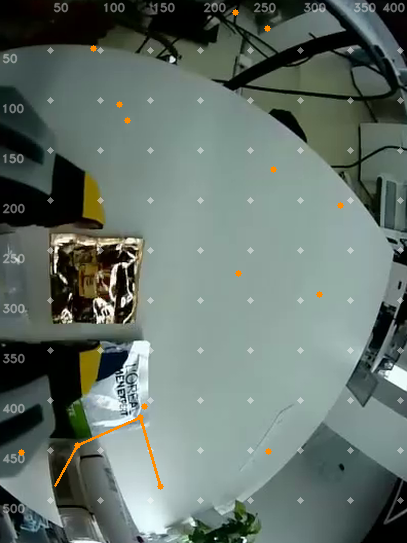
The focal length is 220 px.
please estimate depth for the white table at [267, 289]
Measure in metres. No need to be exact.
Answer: 0.22 metres.
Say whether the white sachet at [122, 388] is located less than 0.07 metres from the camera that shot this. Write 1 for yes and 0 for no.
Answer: 0
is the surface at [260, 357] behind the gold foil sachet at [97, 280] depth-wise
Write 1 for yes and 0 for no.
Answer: 1
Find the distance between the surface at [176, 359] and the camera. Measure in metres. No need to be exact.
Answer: 0.19 metres.
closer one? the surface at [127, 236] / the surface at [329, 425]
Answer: The surface at [127, 236].
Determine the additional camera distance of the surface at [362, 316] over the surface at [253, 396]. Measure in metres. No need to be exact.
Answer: 0.21 metres.
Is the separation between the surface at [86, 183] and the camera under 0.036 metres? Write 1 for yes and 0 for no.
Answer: 0
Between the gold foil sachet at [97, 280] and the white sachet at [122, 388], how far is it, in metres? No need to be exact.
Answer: 0.10 metres.
